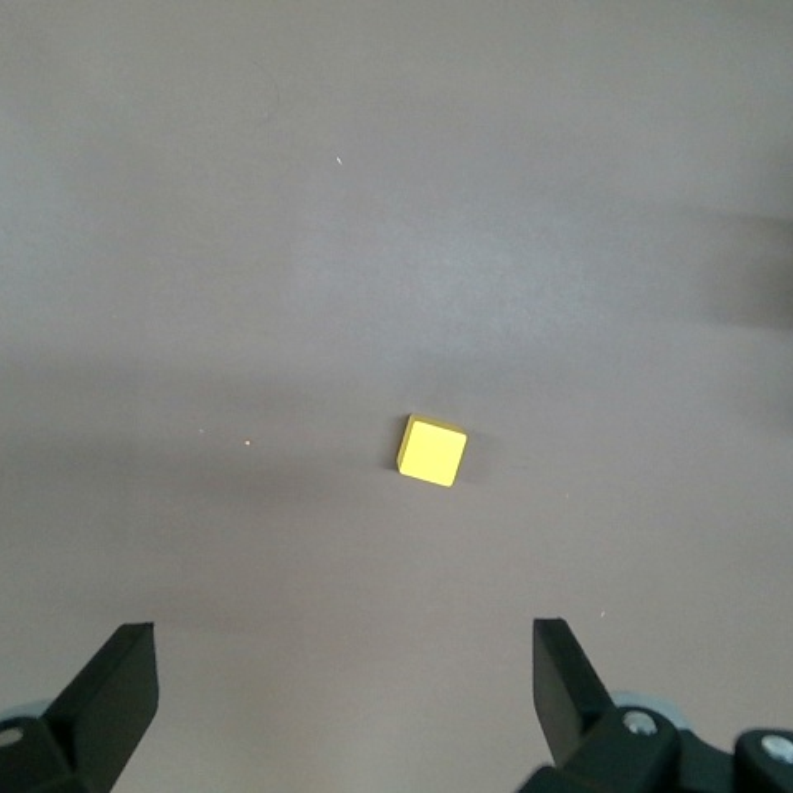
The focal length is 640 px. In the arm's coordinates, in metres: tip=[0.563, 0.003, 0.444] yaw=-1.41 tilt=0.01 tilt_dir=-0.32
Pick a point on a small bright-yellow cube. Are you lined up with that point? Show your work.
Small bright-yellow cube: at (433, 445)
Spot straight below the gripper: (369, 412)
Gap right in the image ≈ 0.057 m
Gap up in the image ≈ -0.024 m
Image right, in the arm's axes = (cos(yaw), sin(yaw)) = (cos(-1.41), sin(-1.41)) = (0.160, -0.987)
Image up, in the arm's axes = (-sin(yaw), cos(yaw)) = (0.987, 0.160)
Move = gap right * image right + gap up * image up = 0.057 * (0.160, -0.987) + (-0.024) * (0.987, 0.160) = (-0.015, -0.060) m
New position = tip + move = (0.563, 0.003) + (-0.015, -0.060) = (0.548, -0.057) m
Distance to move = sqrt((-0.015)^2 + (-0.060)^2) = 0.062 m
Lined up (within 0.02 m)? 0.062 >= 0.02, so no
